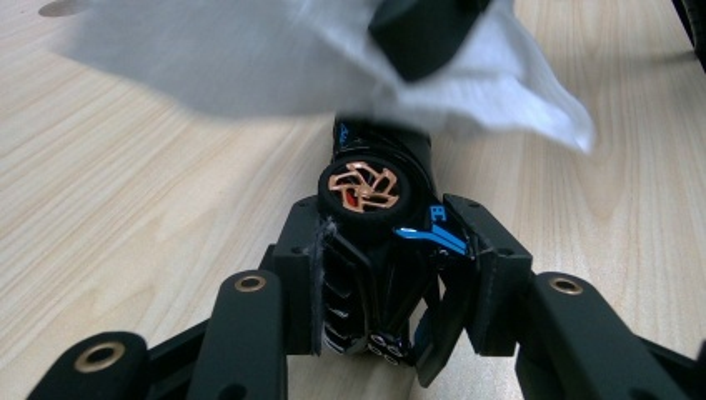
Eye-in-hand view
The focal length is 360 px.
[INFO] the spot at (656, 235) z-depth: 6.0 in.
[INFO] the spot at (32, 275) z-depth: 5.9 in.
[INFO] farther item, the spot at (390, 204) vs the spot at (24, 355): The spot at (24, 355).
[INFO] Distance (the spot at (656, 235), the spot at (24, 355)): 9.9 in.
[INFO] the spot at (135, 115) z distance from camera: 8.7 in.
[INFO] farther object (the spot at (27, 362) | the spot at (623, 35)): The spot at (623, 35).
